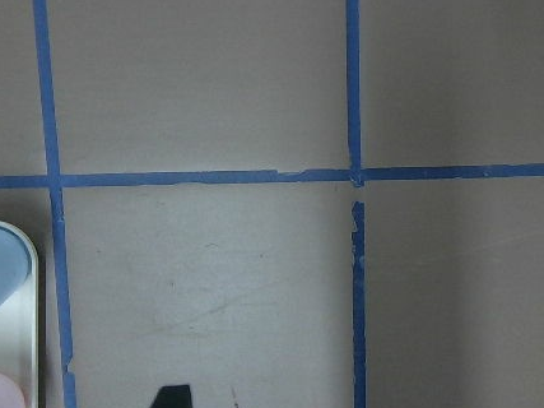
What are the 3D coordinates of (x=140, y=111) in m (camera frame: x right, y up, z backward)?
(-0.103, 0.073, -0.473)

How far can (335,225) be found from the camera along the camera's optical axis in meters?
0.476

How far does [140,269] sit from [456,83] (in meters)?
0.294

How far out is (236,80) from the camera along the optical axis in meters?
0.464

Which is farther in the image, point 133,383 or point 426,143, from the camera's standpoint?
point 133,383

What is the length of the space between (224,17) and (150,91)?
8.2cm

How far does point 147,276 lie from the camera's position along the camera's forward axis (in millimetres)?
493

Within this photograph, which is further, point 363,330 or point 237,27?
point 363,330

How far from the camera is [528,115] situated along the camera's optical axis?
45.1 cm

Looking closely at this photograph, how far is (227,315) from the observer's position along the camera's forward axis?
494mm

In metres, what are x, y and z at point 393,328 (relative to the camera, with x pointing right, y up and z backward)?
(0.100, -0.103, -0.486)

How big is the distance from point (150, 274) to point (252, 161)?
0.125 meters

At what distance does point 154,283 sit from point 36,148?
0.142m

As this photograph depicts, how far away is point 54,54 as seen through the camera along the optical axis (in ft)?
1.545

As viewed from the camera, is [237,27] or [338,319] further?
[338,319]

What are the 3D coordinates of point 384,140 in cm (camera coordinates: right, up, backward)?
(8.9, 5.0, -46.3)

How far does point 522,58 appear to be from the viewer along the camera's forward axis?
0.445 m

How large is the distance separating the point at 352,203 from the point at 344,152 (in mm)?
42

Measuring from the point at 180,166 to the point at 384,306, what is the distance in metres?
0.201

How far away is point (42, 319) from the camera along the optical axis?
505 mm

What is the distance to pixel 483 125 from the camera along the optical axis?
0.455 m
